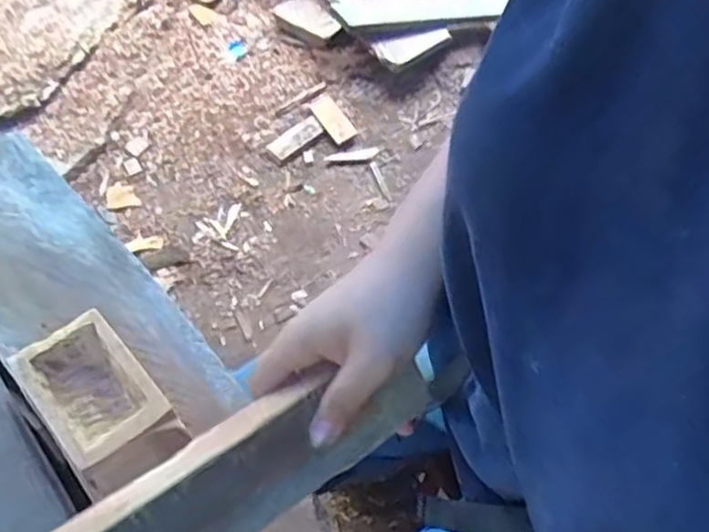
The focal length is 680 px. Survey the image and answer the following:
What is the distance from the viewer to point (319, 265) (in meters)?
1.337

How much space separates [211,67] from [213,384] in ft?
4.247

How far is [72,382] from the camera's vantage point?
1.541ft

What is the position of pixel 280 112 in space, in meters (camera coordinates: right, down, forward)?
(-0.164, -0.346, 1.534)

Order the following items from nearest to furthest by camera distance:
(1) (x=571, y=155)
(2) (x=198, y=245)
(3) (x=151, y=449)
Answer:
(1) (x=571, y=155) < (3) (x=151, y=449) < (2) (x=198, y=245)

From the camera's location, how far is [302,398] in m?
0.367

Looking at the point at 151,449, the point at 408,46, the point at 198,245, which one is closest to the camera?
the point at 151,449

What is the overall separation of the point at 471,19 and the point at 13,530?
149.8 cm

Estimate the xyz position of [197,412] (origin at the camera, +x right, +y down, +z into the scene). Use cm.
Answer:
(-11.0, 10.3, 48.3)

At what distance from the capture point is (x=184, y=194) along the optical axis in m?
1.445

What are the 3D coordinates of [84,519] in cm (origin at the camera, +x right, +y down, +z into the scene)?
(-13.6, 12.8, 35.1)

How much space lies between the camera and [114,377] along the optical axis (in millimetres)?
476

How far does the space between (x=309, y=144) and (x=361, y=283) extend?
45.81 inches

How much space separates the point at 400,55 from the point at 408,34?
0.188 ft

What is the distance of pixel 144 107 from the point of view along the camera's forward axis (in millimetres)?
1542

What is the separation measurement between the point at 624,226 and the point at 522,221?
0.043 metres

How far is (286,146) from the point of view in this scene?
1.486m

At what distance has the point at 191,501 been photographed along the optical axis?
1.174 ft

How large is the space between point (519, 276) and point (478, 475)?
291 mm

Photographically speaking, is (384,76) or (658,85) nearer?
(658,85)

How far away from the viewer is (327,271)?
4.388ft

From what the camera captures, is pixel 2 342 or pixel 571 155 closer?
pixel 571 155
